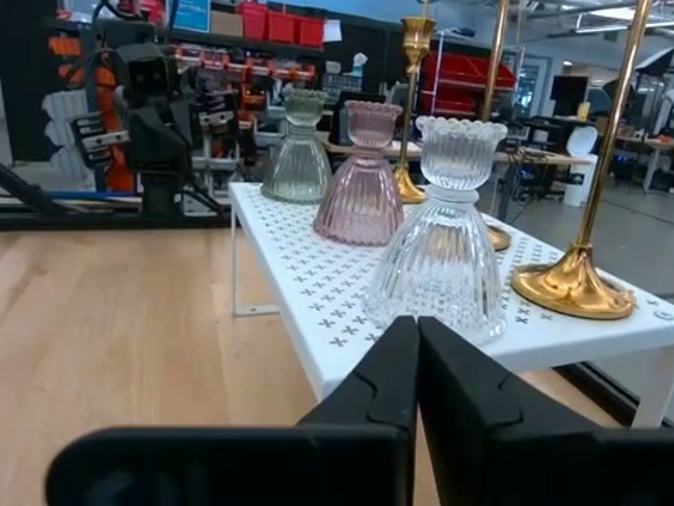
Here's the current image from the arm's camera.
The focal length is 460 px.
Query: Quick one: depth of the spot at <560, 160>? Reply in plain English.
Result: The camera's distance to the spot at <560, 160> comes out to 2790 mm.
Query: Depth ordering question: the spot at <500, 256> in front of the spot at <209, 338> relative to the camera? (Y/N)
Result: Y
Query: farther from camera: the spot at <59, 385> or the spot at <354, 33>? Reply in plain English.
Result: In this photo, of the spot at <59, 385> and the spot at <354, 33>, the more distant one is the spot at <354, 33>.
Query: Nearer to camera: the spot at <423, 457>, or the spot at <406, 404>? Reply in plain English.
Result: Out of the spot at <423, 457> and the spot at <406, 404>, closest to the camera is the spot at <406, 404>.
